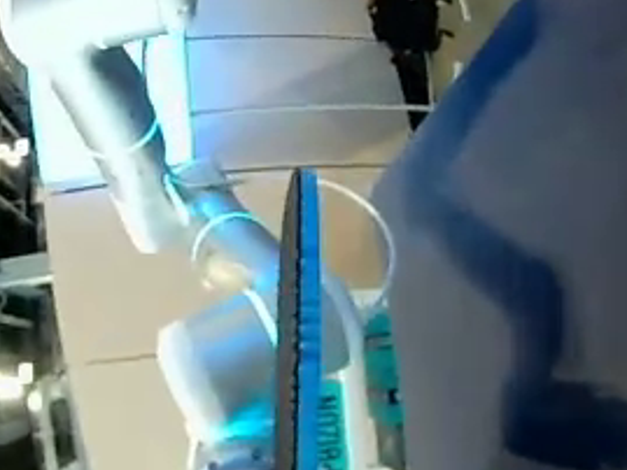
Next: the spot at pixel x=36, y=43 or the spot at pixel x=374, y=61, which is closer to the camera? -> spot at pixel x=36, y=43
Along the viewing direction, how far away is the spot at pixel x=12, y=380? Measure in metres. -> 5.94
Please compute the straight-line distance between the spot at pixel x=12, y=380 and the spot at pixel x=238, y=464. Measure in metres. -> 7.31
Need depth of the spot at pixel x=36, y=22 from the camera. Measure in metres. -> 0.36
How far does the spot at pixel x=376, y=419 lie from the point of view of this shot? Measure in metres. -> 1.85
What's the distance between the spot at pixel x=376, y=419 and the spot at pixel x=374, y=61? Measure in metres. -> 1.86
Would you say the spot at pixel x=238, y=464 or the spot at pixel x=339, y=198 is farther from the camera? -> spot at pixel x=339, y=198
